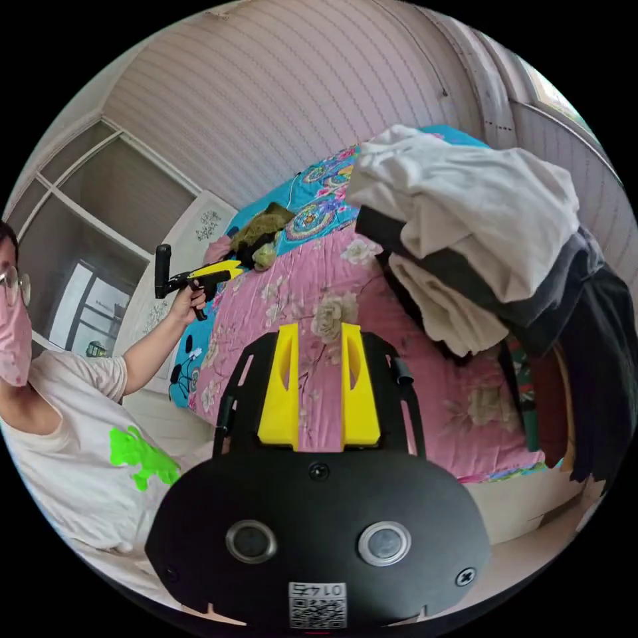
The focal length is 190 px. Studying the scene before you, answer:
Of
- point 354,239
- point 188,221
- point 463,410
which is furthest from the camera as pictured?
point 188,221

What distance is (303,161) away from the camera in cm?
132.3

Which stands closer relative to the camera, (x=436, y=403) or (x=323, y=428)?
(x=436, y=403)

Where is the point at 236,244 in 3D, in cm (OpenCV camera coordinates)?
(-59.6, -57.2, 116.4)

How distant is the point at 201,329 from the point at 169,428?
0.956 m

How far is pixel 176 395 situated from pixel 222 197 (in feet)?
6.652

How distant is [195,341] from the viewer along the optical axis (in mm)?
1145

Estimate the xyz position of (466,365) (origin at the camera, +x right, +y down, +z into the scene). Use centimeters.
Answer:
(34.3, 9.1, 35.1)

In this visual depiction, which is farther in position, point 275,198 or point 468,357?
point 275,198

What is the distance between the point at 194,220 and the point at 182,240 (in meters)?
0.267

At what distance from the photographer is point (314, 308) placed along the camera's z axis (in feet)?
2.240

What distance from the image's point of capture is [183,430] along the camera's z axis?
1233 mm

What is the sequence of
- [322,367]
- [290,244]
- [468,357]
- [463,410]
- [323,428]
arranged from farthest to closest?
[290,244]
[322,367]
[323,428]
[468,357]
[463,410]

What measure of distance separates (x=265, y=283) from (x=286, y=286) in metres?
0.166

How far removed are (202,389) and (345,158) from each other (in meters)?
1.866

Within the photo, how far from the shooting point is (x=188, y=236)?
134.9 centimetres

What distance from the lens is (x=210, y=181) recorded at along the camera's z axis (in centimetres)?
141.3

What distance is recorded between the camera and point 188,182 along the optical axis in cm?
132.1

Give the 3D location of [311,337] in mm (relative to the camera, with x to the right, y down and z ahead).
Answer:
(-33, 40, 639)

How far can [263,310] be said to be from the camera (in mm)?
827

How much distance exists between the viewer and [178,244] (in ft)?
4.174

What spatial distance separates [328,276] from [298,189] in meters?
1.028

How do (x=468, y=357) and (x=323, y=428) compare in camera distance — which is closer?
(x=468, y=357)
